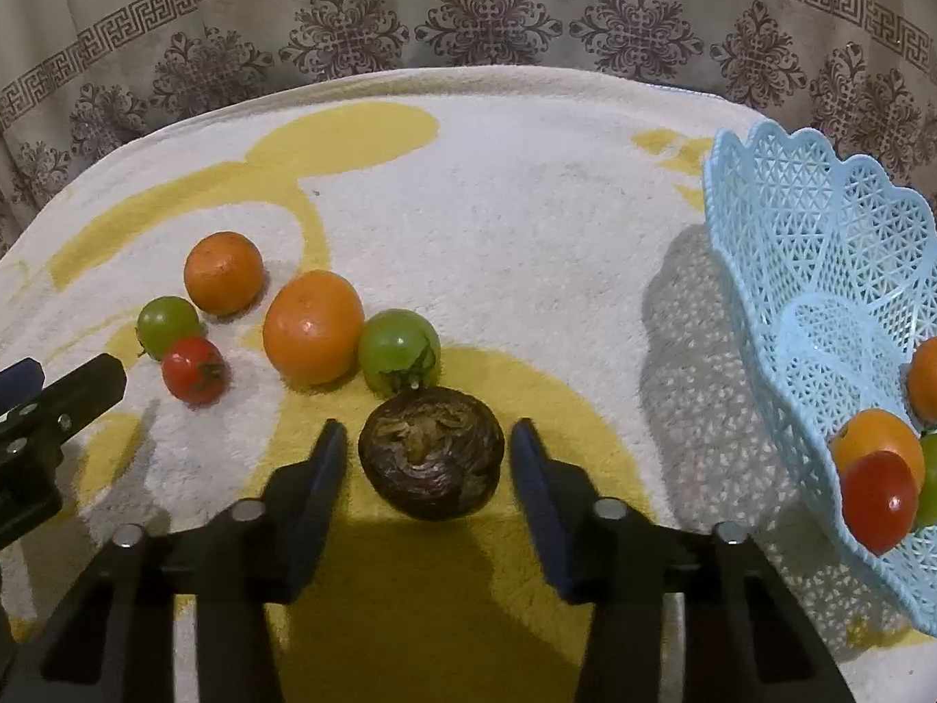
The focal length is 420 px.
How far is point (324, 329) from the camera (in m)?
0.14
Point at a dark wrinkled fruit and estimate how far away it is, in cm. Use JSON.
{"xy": [431, 449], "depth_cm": 10.6}
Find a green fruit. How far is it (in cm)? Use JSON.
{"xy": [169, 319], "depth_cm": 15.5}
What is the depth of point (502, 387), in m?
0.14
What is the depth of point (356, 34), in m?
0.37
